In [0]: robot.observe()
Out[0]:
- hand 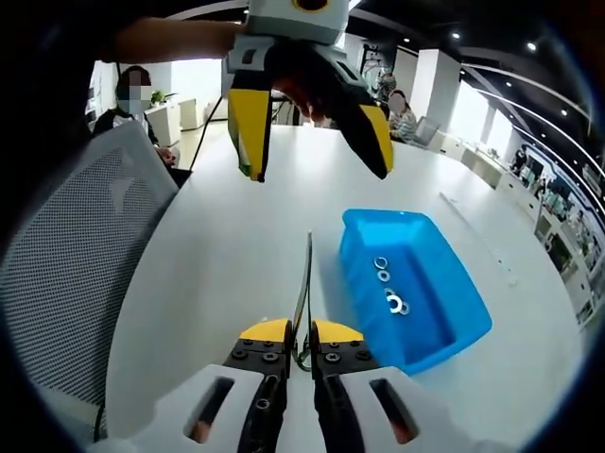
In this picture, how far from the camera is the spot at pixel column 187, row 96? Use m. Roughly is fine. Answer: 2.93 metres.
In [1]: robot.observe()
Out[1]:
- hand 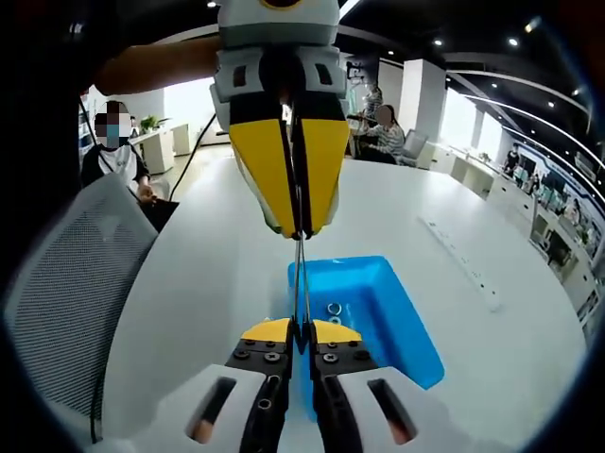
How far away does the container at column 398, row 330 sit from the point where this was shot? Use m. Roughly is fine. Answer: 0.18 metres.
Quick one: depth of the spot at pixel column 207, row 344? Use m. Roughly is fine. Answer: 0.17 metres.
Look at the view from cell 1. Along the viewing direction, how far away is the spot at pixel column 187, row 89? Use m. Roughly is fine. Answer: 2.91 metres.
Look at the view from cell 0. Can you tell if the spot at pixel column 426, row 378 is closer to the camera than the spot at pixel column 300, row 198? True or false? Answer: True.
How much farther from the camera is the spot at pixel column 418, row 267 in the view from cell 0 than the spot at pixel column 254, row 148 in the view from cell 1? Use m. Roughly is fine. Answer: 0.15 metres.
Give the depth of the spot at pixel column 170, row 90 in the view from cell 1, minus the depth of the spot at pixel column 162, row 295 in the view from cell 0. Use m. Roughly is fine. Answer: 2.64 metres.
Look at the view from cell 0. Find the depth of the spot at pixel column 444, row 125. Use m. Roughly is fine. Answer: 3.03 metres.
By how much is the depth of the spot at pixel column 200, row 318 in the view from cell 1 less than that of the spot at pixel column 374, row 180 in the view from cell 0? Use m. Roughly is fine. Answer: 0.20 metres.
